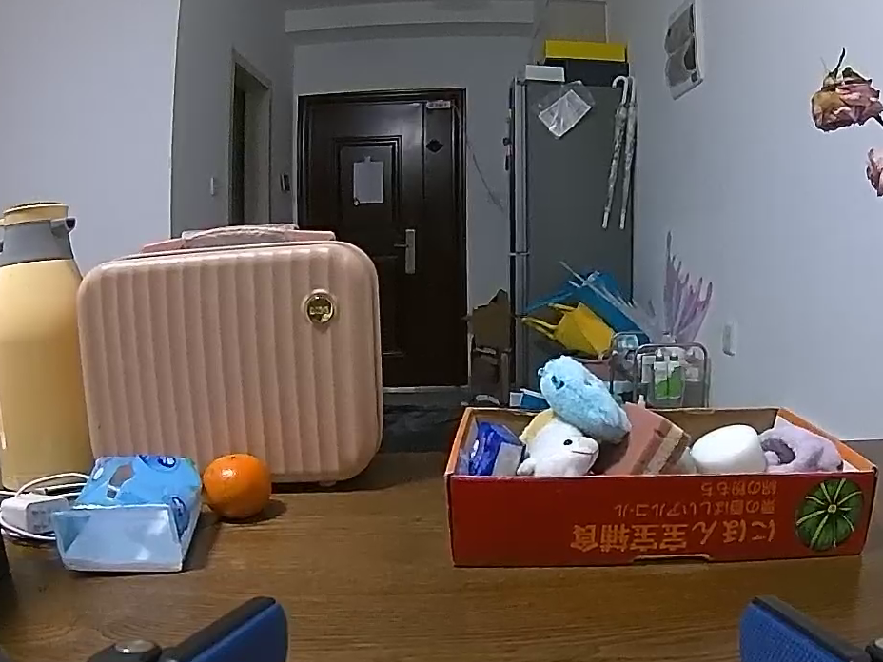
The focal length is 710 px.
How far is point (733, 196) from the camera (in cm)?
200.8
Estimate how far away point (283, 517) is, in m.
0.607
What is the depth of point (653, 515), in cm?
50.2
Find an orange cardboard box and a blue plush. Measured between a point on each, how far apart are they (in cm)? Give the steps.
Orange cardboard box: at (506, 521), depth ~ 50.4 cm
Blue plush: at (579, 400), depth ~ 56.4 cm
Offset across the image ~ 10.5 cm
Depth offset = 56.4 - 50.4 = 6.0 cm
Total distance = sqrt(offset across the image**2 + depth offset**2) = sqrt(10.5**2 + 6.0**2) = 12.1 cm
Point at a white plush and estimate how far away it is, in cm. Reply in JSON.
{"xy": [559, 448], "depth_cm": 54.6}
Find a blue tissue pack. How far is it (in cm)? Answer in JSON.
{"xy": [130, 516], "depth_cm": 47.1}
